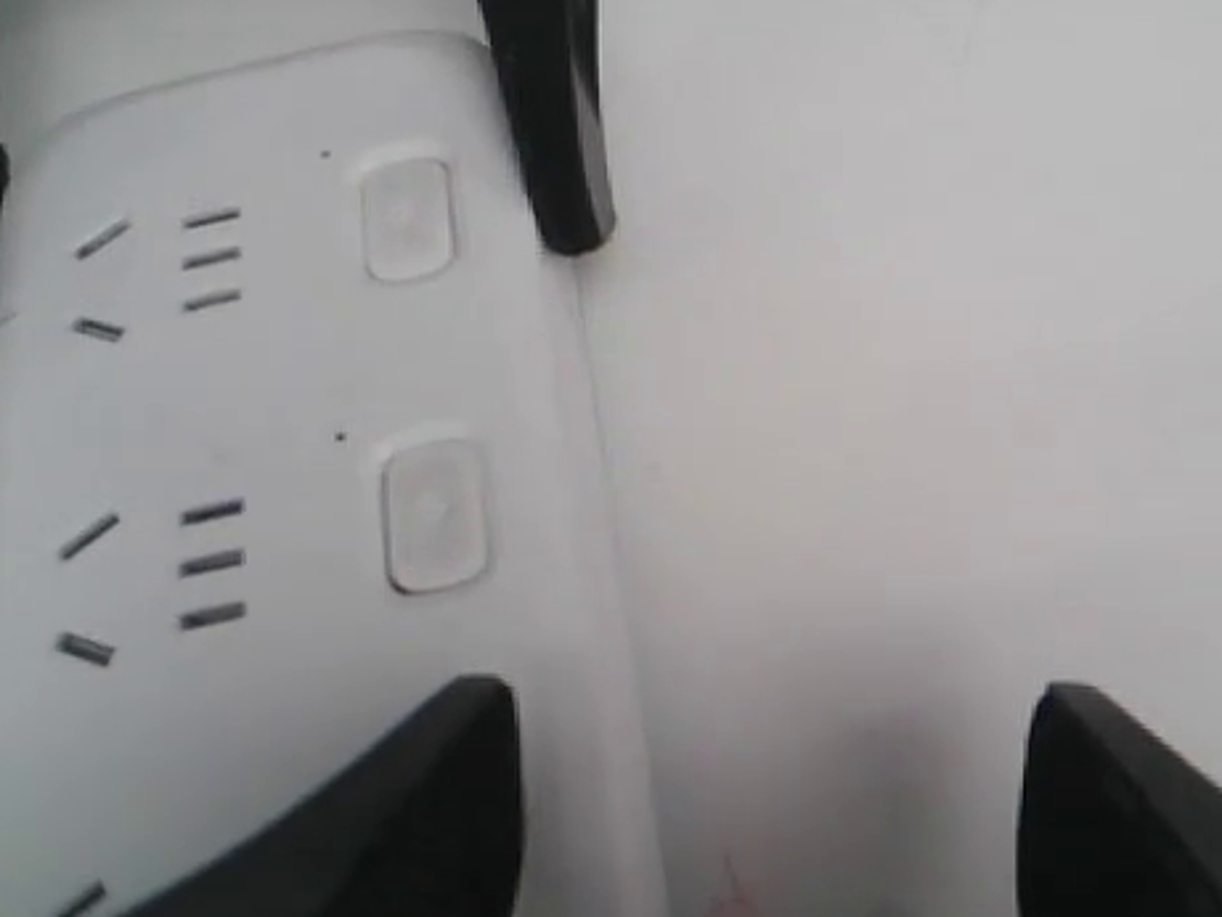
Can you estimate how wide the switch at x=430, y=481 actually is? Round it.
1 cm
